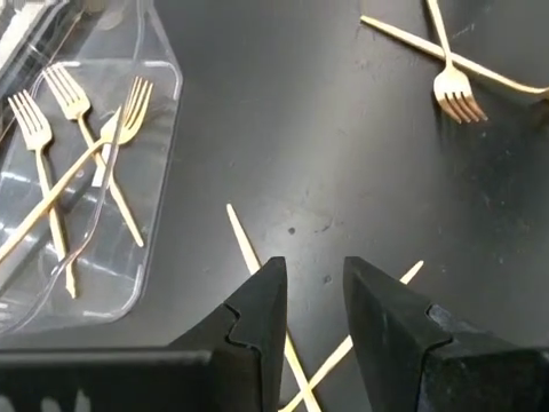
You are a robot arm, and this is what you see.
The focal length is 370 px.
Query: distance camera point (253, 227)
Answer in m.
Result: 0.281 m
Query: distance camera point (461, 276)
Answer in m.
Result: 0.248 m
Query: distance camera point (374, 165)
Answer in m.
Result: 0.282 m
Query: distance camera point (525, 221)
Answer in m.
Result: 0.253 m
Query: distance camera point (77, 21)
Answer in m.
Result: 0.373 m
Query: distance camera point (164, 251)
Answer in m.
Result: 0.285 m
